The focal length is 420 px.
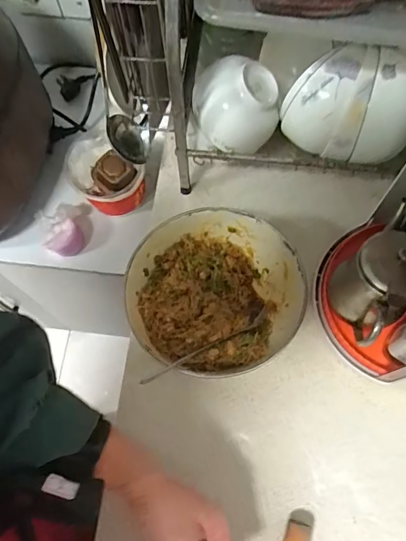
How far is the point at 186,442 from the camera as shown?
18.73 inches

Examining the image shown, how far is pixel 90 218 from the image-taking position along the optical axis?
0.675 m

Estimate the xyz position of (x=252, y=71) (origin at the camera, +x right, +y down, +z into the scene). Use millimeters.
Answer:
(56, -220, 499)

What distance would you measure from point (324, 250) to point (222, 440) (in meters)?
0.277

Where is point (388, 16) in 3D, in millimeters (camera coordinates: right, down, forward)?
(161, -217, 388)

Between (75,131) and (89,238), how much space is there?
6.86 inches

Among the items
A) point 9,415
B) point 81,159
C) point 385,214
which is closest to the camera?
point 9,415

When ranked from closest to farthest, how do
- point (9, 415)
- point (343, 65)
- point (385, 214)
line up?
1. point (9, 415)
2. point (343, 65)
3. point (385, 214)

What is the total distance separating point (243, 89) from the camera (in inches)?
19.00

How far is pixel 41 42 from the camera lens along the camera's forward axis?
78.2cm

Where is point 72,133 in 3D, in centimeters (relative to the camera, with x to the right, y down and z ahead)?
(-20.8, -21.3, 69.9)

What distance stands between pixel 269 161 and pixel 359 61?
5.41 inches

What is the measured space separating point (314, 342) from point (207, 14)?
364mm

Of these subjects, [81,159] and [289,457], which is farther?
[81,159]

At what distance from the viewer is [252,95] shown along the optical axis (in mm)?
487

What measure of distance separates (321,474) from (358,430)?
0.225 ft

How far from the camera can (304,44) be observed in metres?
0.518

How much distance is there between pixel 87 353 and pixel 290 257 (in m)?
0.974

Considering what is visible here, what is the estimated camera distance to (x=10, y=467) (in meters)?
0.301

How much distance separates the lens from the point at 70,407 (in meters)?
0.351

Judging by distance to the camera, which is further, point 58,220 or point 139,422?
point 58,220

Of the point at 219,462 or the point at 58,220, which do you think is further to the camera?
the point at 58,220

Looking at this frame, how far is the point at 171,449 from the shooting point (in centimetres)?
47.3
